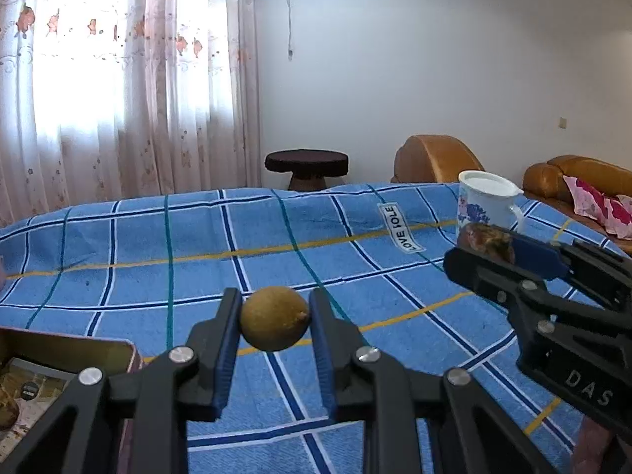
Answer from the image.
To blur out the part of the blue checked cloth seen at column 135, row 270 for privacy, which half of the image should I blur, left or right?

left

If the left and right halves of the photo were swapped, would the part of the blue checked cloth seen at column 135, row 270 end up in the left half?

no

